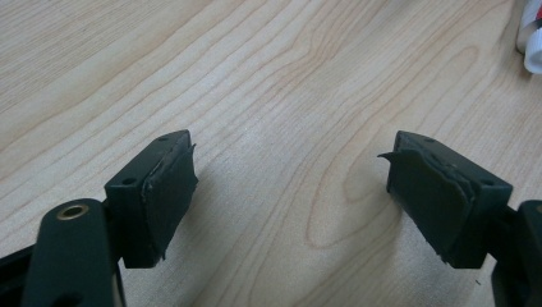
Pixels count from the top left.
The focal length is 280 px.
The camera depth at the point at [109, 15] is 5.6in.
The z-distance from the camera to the point at [27, 33] is 5.4in.
The point at [224, 251] is at a depth of 3.7in.
